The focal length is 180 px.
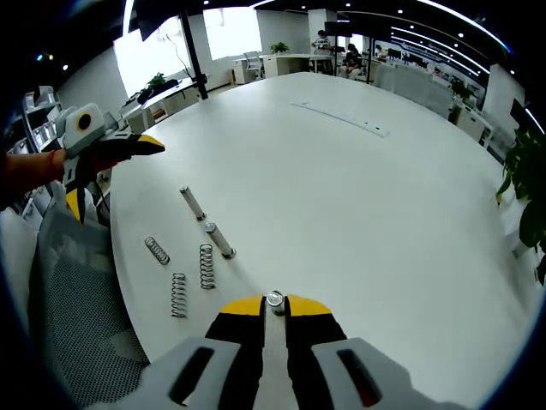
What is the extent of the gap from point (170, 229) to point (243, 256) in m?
0.126

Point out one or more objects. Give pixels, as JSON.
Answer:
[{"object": "office chair", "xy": [77, 292]}]

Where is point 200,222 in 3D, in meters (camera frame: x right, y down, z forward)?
(-0.102, 0.024, 0.239)

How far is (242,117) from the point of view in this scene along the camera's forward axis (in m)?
0.464

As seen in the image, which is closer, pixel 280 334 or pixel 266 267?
pixel 280 334

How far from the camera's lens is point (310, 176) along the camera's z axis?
273 millimetres

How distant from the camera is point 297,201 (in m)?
0.244

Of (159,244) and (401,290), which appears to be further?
(159,244)

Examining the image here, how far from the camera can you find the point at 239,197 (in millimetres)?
260

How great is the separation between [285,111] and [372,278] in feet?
1.503

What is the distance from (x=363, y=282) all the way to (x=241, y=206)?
184 mm

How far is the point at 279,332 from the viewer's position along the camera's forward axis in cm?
14.2

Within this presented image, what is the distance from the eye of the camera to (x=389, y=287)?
152 mm

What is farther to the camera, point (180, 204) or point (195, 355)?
point (180, 204)

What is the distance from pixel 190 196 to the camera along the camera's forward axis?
20.7 cm

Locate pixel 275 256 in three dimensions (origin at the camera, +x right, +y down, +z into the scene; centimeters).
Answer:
(0.3, 5.7, 19.6)

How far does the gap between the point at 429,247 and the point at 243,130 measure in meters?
0.431

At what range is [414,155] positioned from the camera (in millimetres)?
293
